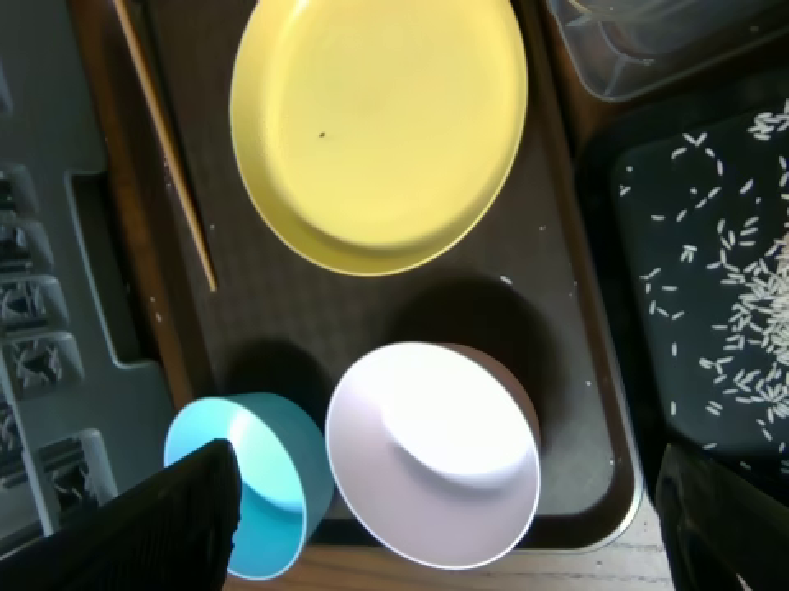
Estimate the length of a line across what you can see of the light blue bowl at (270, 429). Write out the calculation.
Physical span ≈ 11.2 cm
Edges: (212, 398), (302, 547)
Span in the image = sqrt((302 - 212)^2 + (547 - 398)^2) = 174 px
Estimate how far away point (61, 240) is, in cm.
37.2
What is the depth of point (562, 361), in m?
0.278
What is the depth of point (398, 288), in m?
0.314
